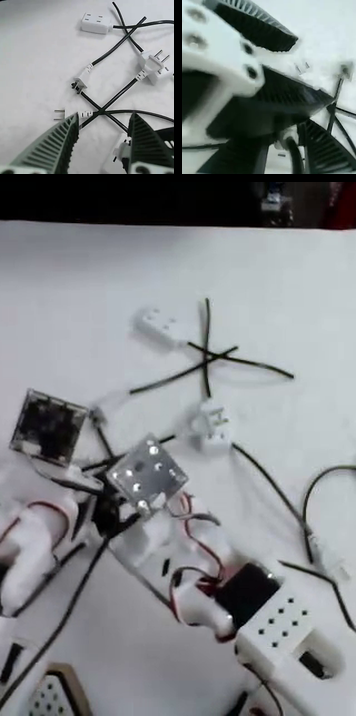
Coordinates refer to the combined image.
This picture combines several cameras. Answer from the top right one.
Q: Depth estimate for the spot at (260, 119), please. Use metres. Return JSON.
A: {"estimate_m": 0.077}
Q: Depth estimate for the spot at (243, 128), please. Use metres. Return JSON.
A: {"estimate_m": 0.080}
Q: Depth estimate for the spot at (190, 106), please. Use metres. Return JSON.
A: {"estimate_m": 0.066}
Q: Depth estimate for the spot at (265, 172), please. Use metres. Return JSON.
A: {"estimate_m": 0.187}
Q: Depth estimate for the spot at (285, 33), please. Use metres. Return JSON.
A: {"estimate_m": 0.109}
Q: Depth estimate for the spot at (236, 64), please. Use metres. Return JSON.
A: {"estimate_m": 0.062}
